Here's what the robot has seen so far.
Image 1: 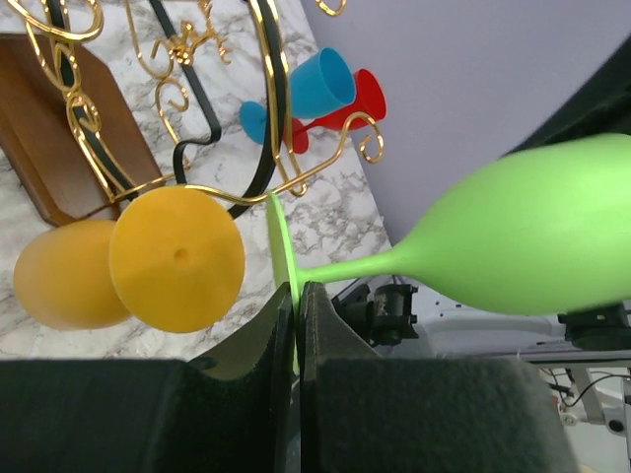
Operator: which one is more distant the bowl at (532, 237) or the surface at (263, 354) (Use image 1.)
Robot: The bowl at (532, 237).
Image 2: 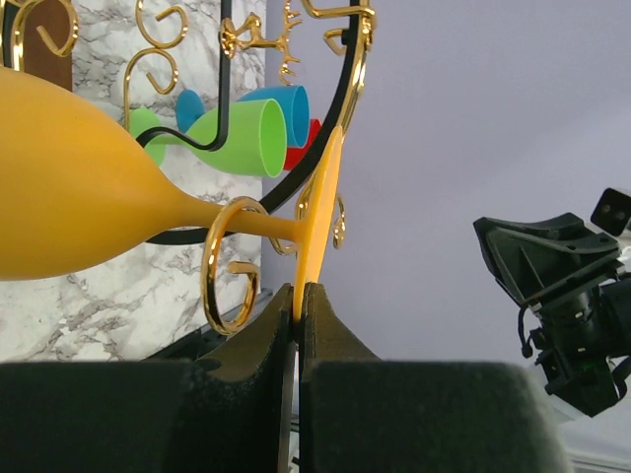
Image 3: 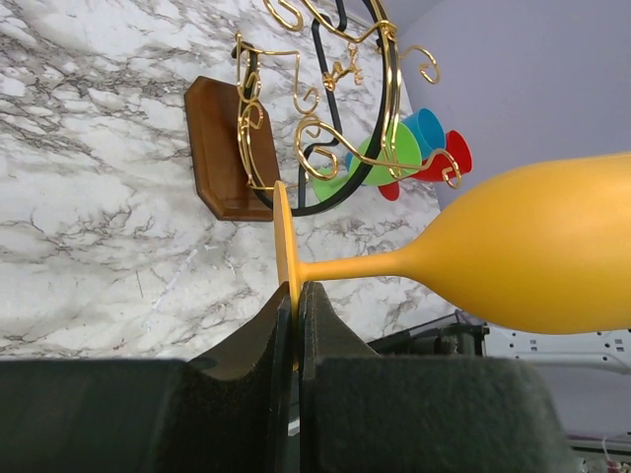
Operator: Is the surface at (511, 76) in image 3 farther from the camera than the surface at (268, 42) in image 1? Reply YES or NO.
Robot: YES.
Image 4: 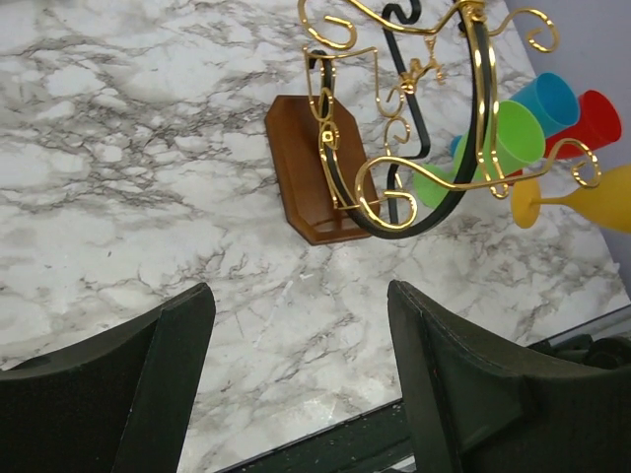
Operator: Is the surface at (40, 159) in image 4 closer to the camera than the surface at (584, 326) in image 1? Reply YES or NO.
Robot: YES.
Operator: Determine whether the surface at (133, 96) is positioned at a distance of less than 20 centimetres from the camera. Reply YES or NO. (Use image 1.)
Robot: NO.
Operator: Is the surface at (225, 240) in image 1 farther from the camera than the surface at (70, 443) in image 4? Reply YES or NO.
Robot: YES.
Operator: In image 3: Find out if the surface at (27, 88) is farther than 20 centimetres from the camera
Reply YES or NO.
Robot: YES.
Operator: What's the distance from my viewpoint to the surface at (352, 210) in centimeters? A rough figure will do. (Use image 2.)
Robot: 82 centimetres.
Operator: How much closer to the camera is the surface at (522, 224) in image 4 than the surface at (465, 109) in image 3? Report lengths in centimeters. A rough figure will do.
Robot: 40 centimetres.
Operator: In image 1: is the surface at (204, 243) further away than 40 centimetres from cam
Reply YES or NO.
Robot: NO.
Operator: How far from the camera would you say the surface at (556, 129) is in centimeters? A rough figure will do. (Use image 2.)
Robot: 70 centimetres.
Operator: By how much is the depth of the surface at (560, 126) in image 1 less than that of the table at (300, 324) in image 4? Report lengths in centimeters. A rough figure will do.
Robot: 26 centimetres.
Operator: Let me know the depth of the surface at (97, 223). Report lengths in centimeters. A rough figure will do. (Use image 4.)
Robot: 41 centimetres.
